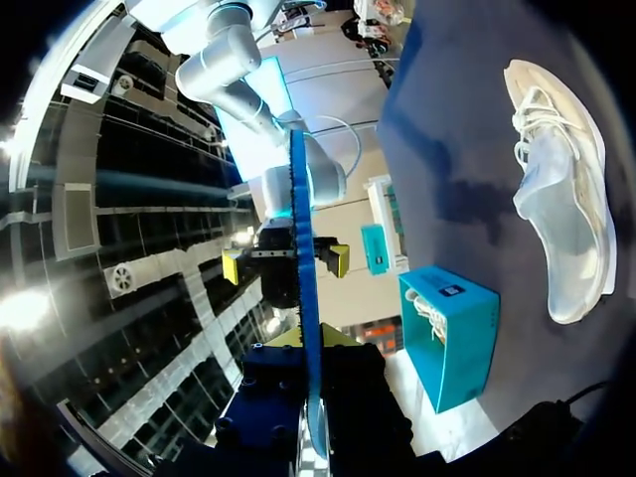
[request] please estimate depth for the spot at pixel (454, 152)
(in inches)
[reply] About 14.4 inches.
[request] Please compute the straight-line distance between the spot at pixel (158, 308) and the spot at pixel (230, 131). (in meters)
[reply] About 3.575 meters.
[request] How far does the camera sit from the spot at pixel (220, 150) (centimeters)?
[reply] About 573.1 centimeters.
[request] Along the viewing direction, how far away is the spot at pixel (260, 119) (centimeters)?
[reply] About 45.3 centimeters.
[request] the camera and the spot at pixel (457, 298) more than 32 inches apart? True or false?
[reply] False.
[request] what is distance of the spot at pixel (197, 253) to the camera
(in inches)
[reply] About 175.9 inches.
